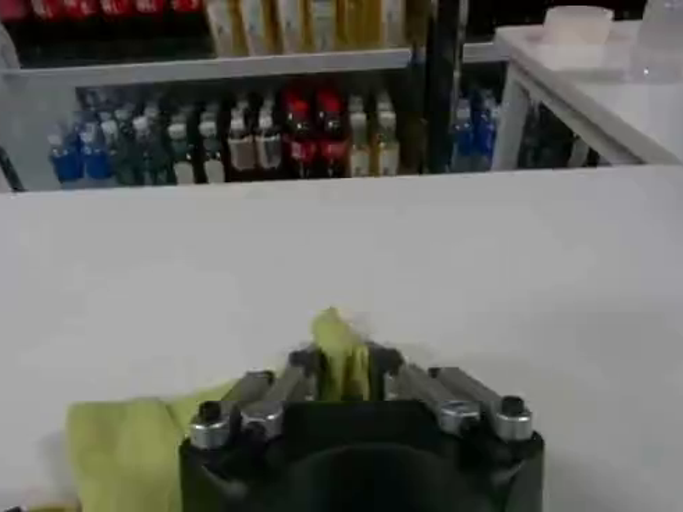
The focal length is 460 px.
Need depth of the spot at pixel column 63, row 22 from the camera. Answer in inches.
39.6 inches

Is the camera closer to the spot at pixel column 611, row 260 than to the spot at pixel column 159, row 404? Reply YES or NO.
NO

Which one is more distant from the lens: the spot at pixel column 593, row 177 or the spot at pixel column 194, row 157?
The spot at pixel column 194, row 157

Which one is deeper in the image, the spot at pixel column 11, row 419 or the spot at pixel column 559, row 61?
The spot at pixel column 559, row 61

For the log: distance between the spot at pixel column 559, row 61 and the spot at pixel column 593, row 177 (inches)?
14.9 inches

